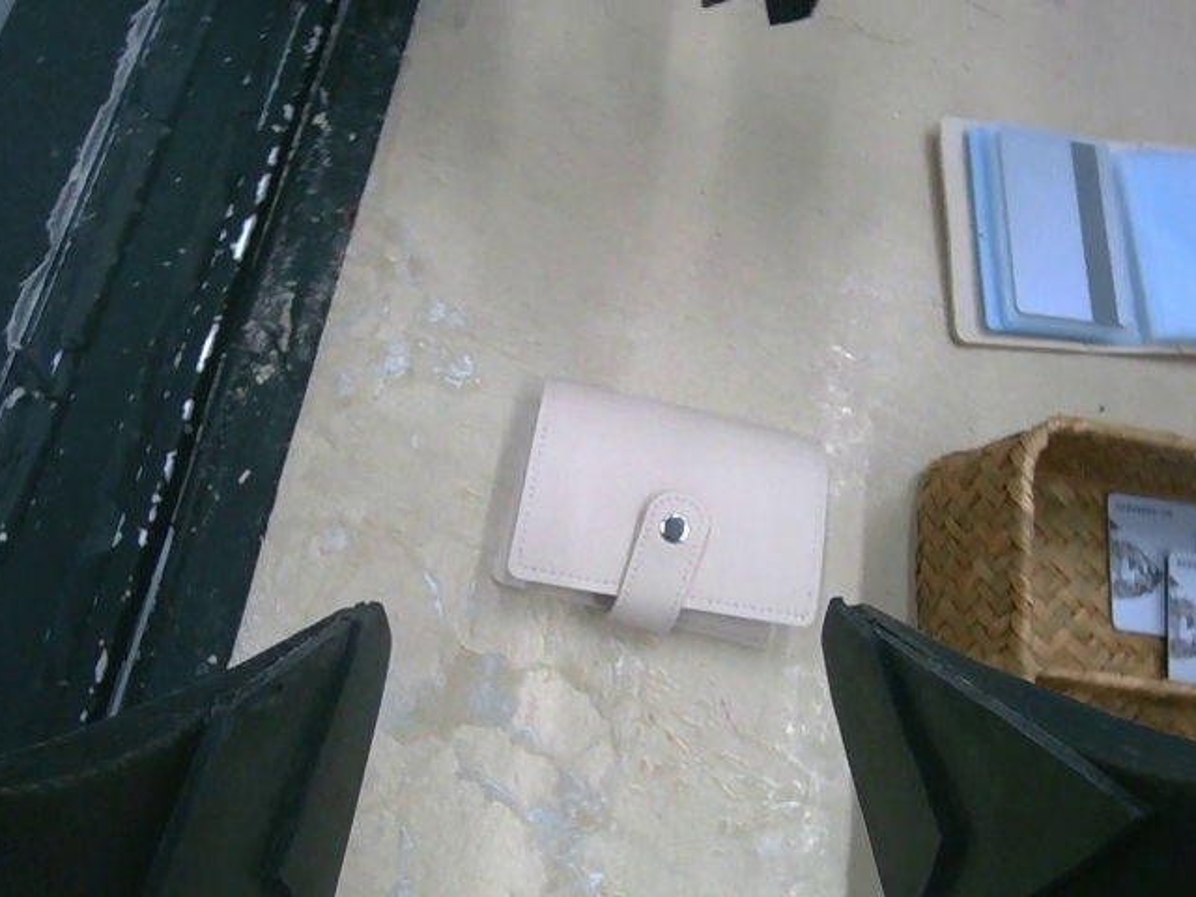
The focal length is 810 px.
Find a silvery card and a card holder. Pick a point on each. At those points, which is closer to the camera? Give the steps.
Silvery card: at (1153, 527), depth ≈ 31.9 cm
Card holder: at (669, 514), depth ≈ 27.4 cm
Compare the depths: 27.4 < 31.9
Answer: card holder
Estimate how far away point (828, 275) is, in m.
0.336
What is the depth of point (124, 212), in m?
0.301
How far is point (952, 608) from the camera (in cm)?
27.4
